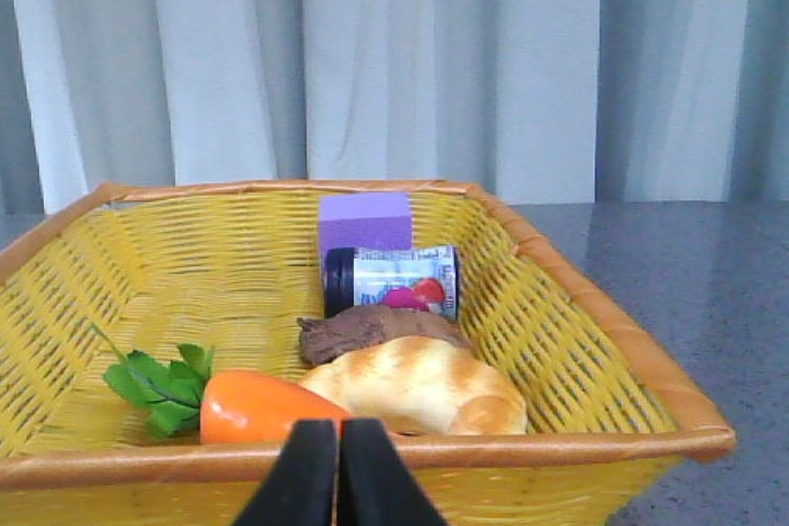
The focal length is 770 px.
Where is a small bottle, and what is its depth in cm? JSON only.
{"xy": [420, 277], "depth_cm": 43.7}
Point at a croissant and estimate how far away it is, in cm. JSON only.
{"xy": [423, 384], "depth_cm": 32.2}
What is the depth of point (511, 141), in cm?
69.9
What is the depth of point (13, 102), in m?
0.713
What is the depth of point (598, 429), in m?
0.273
